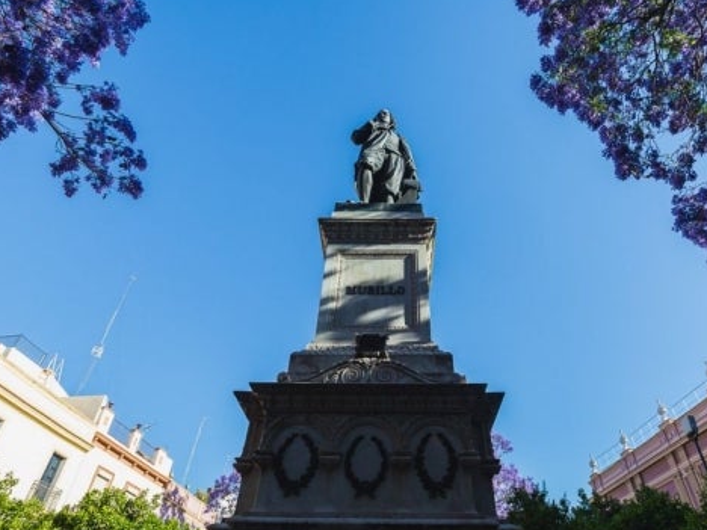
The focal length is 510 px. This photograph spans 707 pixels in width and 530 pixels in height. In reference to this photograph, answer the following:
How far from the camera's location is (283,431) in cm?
467

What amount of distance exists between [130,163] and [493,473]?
6187 millimetres

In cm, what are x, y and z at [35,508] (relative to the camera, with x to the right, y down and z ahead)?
(-888, 682, 1571)

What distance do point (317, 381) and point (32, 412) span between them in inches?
870

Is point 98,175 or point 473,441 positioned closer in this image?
point 473,441

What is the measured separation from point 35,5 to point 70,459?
23.1 meters

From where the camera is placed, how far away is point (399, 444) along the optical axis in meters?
4.48

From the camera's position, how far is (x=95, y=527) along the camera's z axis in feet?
56.9

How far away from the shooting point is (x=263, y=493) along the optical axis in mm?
4378

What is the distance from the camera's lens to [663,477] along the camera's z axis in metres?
26.1

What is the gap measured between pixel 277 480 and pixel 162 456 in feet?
106

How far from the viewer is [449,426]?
180 inches

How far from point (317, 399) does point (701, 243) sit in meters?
6.33

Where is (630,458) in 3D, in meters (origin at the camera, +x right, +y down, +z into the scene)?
(16.37, 11.31, 29.56)

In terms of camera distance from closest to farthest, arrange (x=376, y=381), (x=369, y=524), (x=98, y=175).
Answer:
(x=369, y=524), (x=376, y=381), (x=98, y=175)

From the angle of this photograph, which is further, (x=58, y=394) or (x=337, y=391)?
(x=58, y=394)

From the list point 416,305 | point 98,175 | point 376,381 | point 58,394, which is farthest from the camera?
point 58,394

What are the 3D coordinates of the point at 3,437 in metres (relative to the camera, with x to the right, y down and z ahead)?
(-13.02, 6.41, 20.84)

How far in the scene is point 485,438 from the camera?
4.66 meters

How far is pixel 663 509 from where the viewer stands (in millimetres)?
14086

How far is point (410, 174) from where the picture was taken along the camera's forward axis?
778 centimetres

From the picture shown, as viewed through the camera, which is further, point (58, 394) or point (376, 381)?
point (58, 394)

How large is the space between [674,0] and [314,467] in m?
7.21
